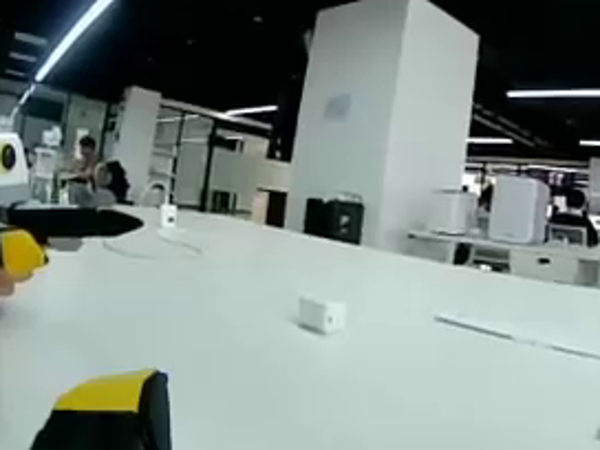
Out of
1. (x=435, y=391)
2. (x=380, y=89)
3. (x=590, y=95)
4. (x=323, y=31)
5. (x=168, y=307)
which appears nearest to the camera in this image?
(x=435, y=391)

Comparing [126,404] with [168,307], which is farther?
[168,307]

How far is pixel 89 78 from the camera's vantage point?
6.264 m

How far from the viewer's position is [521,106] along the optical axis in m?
4.817

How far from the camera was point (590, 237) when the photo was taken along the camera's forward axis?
4211 millimetres

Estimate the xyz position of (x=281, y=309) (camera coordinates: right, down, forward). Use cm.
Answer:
(-2.8, 11.3, 62.3)

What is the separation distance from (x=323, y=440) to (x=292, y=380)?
0.103 metres

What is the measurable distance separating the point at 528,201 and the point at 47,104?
649.4cm

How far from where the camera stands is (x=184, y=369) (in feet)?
1.233

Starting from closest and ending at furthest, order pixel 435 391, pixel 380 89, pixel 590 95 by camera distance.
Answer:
pixel 435 391
pixel 380 89
pixel 590 95

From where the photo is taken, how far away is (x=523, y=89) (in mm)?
4689

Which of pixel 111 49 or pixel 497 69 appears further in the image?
pixel 111 49

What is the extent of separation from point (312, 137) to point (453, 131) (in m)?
1.188

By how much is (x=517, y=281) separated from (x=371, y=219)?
2251 mm

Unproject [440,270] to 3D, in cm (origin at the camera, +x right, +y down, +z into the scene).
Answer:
(34.8, 11.7, 113.1)

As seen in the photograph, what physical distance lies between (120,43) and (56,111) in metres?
1.713

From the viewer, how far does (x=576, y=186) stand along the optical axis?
4.631 meters

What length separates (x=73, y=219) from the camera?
0.396m

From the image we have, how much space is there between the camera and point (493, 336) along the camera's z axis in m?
0.552

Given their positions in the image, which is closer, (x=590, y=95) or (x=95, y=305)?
(x=95, y=305)

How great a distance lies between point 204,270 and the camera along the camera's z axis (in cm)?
82.2

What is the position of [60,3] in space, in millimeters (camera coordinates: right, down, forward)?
(-2981, -2371, 4483)

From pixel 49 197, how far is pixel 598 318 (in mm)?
1242
